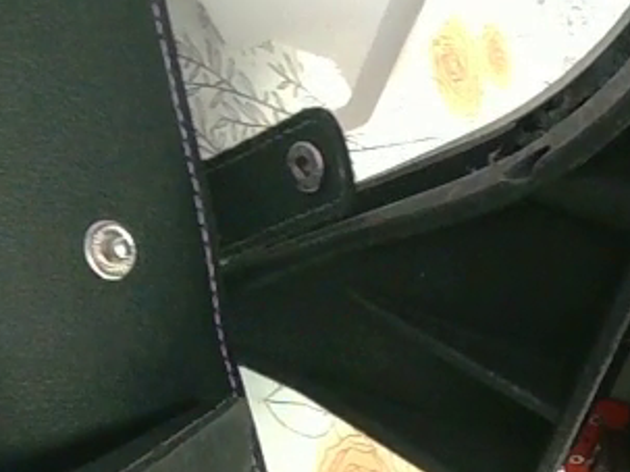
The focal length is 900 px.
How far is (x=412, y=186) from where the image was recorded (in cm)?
18.8

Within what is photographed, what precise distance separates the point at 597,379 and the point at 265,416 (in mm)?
95

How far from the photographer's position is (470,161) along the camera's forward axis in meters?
0.185

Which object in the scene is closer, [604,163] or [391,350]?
[604,163]

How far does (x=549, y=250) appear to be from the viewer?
0.151m

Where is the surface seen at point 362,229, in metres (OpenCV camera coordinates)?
(0.009, -0.001, 0.162)

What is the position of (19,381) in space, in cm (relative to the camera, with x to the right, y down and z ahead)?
(-4.0, 2.1, 13.5)

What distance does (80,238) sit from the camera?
0.142m

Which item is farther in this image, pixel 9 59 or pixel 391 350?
pixel 391 350

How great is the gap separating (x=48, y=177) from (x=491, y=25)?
26.9 centimetres

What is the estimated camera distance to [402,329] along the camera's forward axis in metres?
0.164

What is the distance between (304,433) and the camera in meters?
0.225

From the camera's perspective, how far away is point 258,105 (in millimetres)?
238

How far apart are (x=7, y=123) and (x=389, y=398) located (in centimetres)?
8.0

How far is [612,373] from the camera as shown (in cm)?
14.9

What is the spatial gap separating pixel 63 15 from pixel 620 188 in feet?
0.288

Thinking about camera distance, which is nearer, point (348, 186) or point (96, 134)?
point (96, 134)

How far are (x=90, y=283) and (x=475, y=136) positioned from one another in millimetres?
89

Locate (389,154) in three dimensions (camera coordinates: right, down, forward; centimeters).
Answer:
(2.4, -2.5, 28.6)

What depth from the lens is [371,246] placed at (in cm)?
16.4

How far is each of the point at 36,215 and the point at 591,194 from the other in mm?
83
